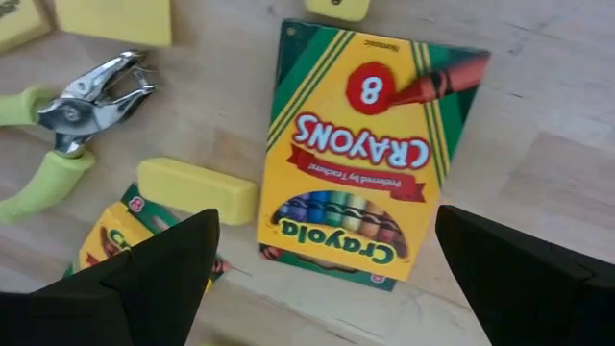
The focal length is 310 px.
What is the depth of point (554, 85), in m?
0.105
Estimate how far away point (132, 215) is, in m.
0.174
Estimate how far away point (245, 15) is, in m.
0.120
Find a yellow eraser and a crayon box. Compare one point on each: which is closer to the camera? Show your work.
Yellow eraser: at (180, 185), depth ≈ 14.8 cm
Crayon box: at (377, 91), depth ≈ 10.9 cm
Depths: 10.9 < 14.8
Closer: crayon box
